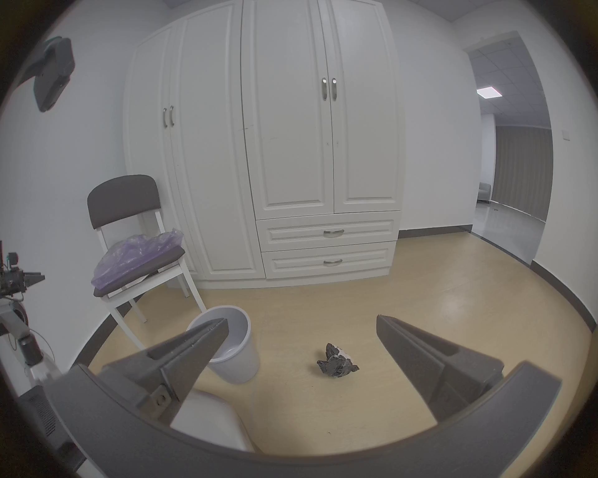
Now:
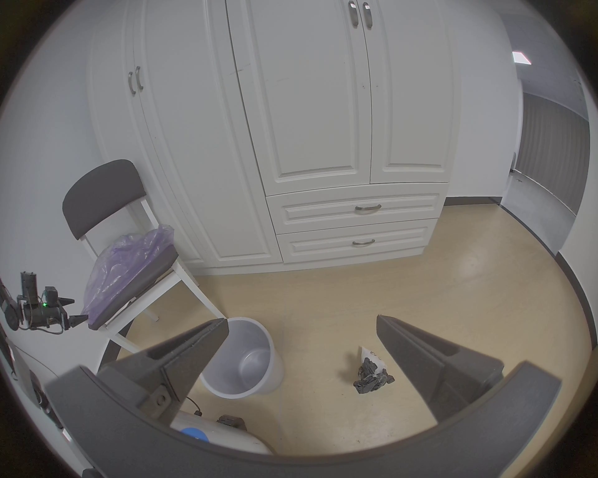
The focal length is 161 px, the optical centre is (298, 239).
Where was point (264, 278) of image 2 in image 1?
[248, 292]
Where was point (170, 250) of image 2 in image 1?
[178, 248]
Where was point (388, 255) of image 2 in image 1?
[357, 275]
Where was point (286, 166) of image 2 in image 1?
[272, 198]
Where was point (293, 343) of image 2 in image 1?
[269, 342]
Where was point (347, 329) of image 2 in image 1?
[318, 332]
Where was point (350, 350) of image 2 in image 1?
[320, 348]
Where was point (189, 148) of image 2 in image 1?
[203, 178]
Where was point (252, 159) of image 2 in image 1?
[248, 192]
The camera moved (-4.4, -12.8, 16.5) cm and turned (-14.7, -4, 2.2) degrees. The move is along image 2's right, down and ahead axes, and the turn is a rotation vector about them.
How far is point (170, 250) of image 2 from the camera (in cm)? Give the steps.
Match in image 1: (178, 248)
Lens distortion: too large to triangulate
Estimated depth: about 41.8 cm
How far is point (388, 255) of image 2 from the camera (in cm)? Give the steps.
Match in image 1: (357, 275)
Lens distortion: too large to triangulate
Estimated depth: about 79.7 cm
